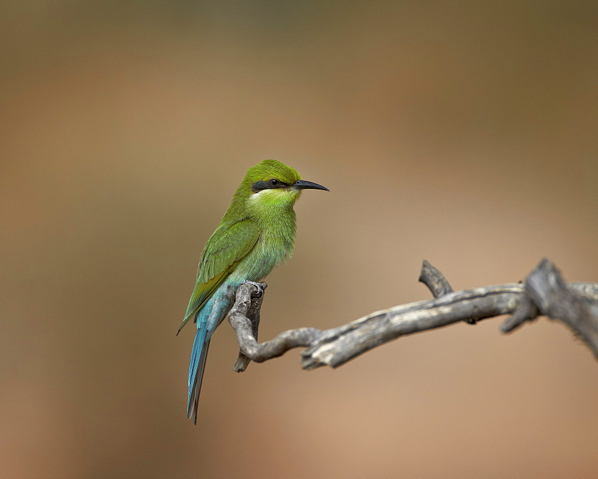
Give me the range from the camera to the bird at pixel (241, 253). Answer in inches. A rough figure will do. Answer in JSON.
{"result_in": 21}
